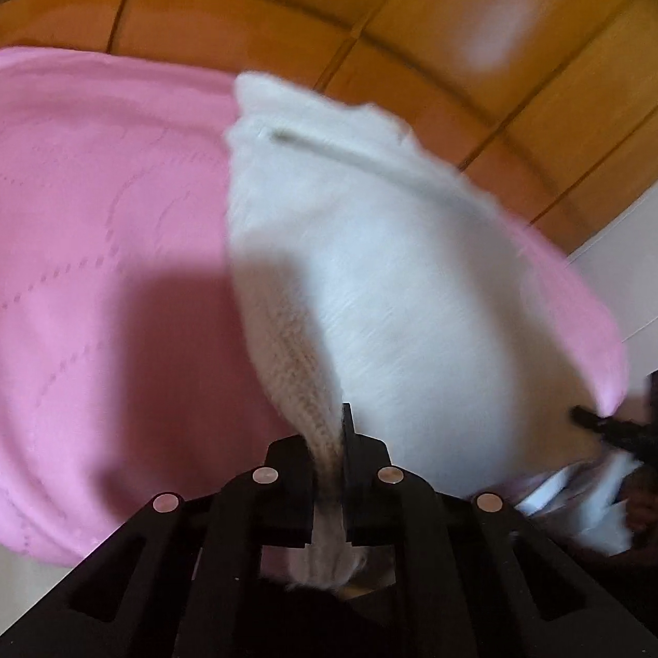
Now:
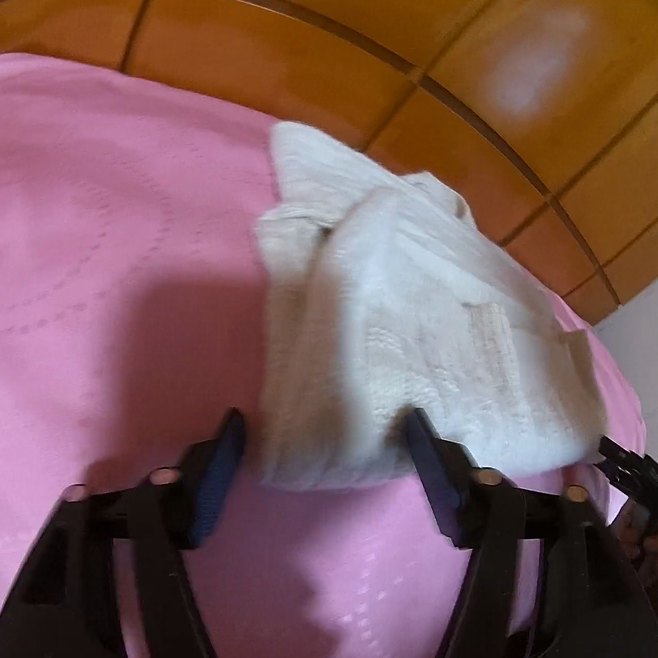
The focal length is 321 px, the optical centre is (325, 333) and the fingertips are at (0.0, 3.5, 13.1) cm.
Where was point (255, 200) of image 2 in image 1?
[225, 123]
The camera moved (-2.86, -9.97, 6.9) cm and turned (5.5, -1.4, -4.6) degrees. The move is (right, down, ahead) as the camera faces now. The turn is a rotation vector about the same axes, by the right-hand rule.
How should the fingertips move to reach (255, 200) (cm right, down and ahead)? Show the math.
Match in image 1: (225, 123)
Lens distortion: too large to triangulate
Estimated depth ≈ 22.6 cm
Right of the camera ≈ -5.4 cm
Down from the camera ≈ -10.2 cm
From the fingertips = (right, down, depth) − fingertips = (-5.4, -10.2, 22.6) − (0.0, 3.5, 13.1) = (-5.4, -13.7, 9.5) cm
Between the fingers? no
